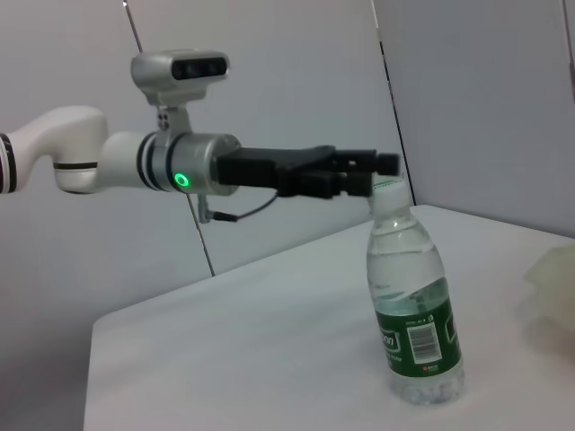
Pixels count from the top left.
the spot at pixel 511,161 depth beyond the bottle seen at 413,314:
34 cm.
depth reading for the spot at pixel 471,142:
82 cm.
the spot at pixel 181,110 to the spot at pixel 448,224 straight line:
51 cm.
camera range gap the spot at pixel 448,224 over the spot at pixel 439,343:
44 cm.
point-to-point distance the bottle seen at 413,314–the spot at pixel 341,310:
25 cm.
